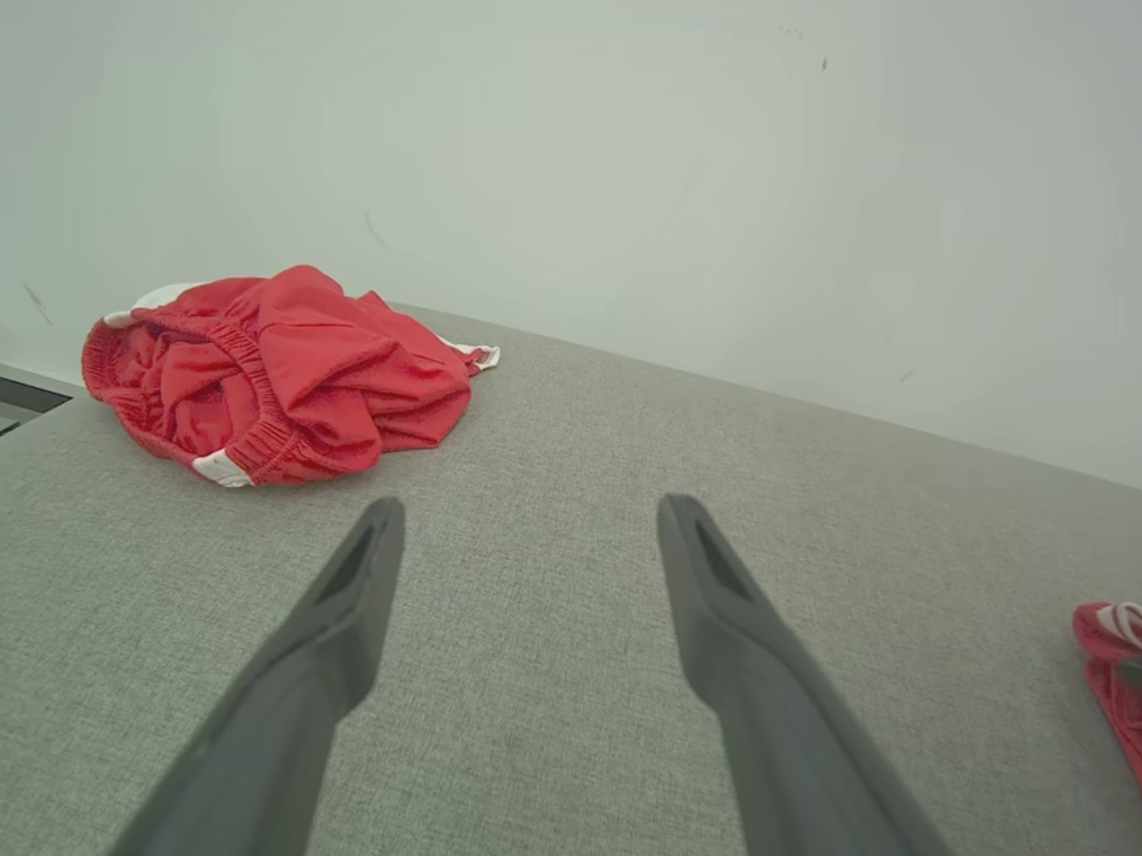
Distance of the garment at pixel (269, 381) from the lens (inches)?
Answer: 12.0
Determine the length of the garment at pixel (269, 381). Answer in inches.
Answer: 8.7
